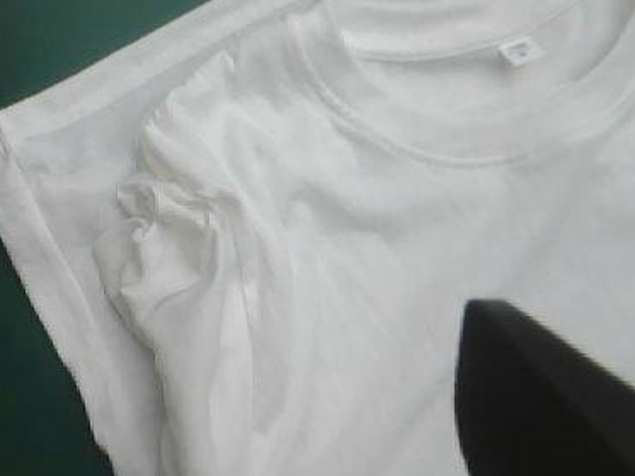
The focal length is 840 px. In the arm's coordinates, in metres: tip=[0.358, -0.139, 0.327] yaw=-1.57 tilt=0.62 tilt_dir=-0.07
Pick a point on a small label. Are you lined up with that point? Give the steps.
Small label: at (521, 48)
Going straight down, the gripper lands at: (178, 366)
Gap right in the image: about 0.162 m
Gap up in the image: about 0.139 m
Image right, in the arm's axes = (cos(yaw), sin(yaw)) = (cos(-1.57), sin(-1.57)) = (0.001, -1.000)
Image up, in the arm's axes = (-sin(yaw), cos(yaw)) = (1.000, 0.001)
Move = gap right * image right + gap up * image up = 0.162 * (0.001, -1.000) + 0.139 * (1.000, 0.001) = (0.139, -0.162) m
New position = tip + move = (0.358, -0.139) + (0.139, -0.162) = (0.497, -0.301) m
Length of the move = sqrt(0.139^2 + (-0.162)^2) = 0.213 m
Lined up (within 0.02 m)? 0.213 >= 0.02, so no
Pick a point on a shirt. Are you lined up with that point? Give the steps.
Shirt: at (428, 220)
Going straight down, the gripper lands at: (178, 366)
Gap right in the image: about 0.113 m
Gap up in the image: about 0.060 m
Image right, in the arm's axes = (cos(yaw), sin(yaw)) = (cos(-1.57), sin(-1.57)) = (0.001, -1.000)
Image up, in the arm's axes = (-sin(yaw), cos(yaw)) = (1.000, 0.001)
Move = gap right * image right + gap up * image up = 0.113 * (0.001, -1.000) + 0.060 * (1.000, 0.001) = (0.060, -0.113) m
New position = tip + move = (0.358, -0.139) + (0.060, -0.113) = (0.418, -0.252) m
Length of the move = sqrt(0.060^2 + (-0.113)^2) = 0.128 m
Lined up (within 0.02 m)? 0.128 >= 0.02, so no
